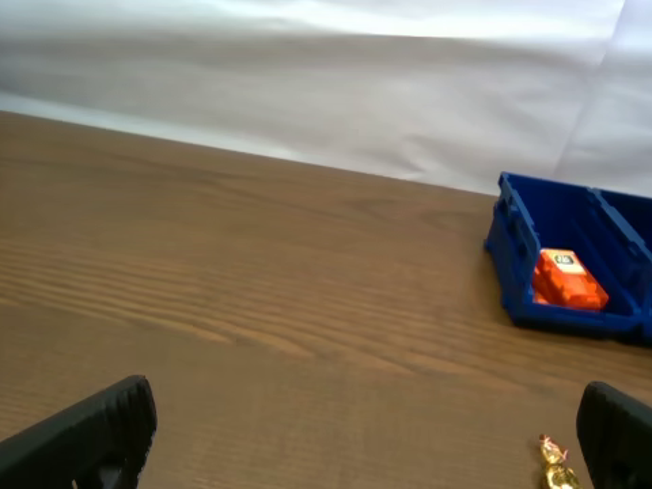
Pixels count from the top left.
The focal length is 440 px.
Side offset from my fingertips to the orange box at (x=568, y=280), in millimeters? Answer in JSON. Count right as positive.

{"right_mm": 163}

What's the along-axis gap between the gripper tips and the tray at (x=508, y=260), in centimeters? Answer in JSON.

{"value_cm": 29.9}

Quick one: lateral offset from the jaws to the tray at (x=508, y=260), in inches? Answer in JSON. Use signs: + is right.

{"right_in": 4.8}

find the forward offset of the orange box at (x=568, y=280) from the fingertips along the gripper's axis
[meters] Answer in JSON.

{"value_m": 0.262}

